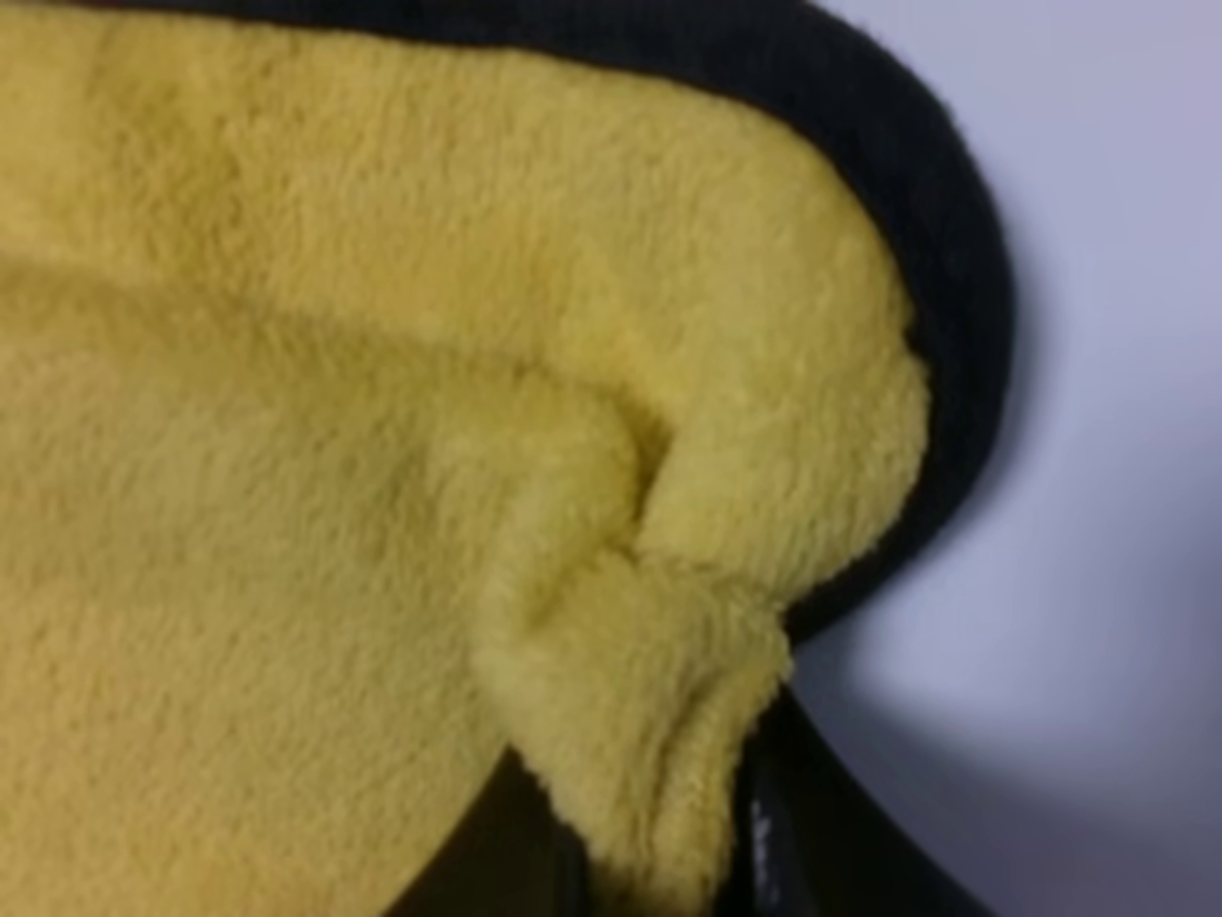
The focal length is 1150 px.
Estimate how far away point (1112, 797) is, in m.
0.117
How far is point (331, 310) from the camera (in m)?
0.113
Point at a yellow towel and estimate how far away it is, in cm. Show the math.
Position in the image: (455, 390)
Endpoints: (464, 50), (464, 807)
Size in the image = 807 - 50 = 757 px
Actual size ≈ 6.9 cm
Distance from the camera = focal length * actual size / size in the image = 1150 * 6.9 / 757 = 10.5 cm
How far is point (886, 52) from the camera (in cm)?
10.5
